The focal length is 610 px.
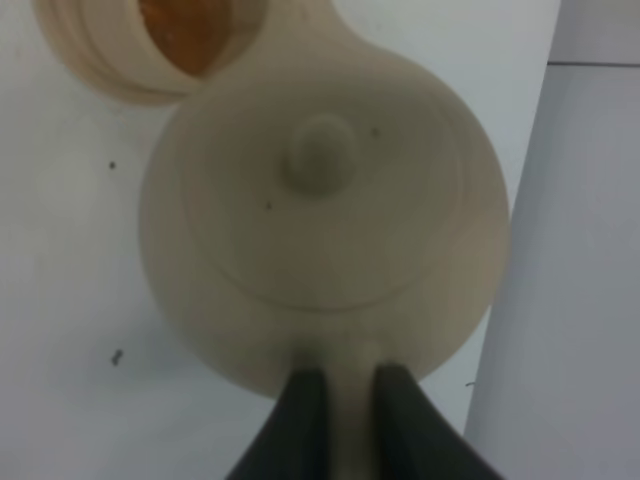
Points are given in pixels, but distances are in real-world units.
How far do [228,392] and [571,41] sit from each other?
1.071ft

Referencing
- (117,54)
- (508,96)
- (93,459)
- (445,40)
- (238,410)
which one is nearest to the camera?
(117,54)

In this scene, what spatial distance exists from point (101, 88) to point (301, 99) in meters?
0.069

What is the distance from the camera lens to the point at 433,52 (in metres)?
0.330

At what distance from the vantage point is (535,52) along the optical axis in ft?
1.314

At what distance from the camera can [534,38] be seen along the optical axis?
0.396 m

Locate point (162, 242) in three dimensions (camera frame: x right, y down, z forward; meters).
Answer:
(-0.060, 0.001, 0.230)

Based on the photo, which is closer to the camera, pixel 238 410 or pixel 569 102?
pixel 238 410

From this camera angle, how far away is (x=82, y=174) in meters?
0.213

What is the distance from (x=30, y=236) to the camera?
0.206m

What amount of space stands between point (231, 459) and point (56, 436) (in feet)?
0.296

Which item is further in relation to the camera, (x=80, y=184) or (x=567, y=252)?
(x=567, y=252)

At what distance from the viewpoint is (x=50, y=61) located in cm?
19.9

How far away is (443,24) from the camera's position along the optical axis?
1.085ft

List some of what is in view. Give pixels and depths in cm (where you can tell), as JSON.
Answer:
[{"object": "teacup", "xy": [191, 41], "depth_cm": 21.5}, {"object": "brown teapot", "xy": [325, 221]}]

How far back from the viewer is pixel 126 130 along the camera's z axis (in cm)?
22.0

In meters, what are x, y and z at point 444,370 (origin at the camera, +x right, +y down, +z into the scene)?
(0.082, 0.088, 0.412)
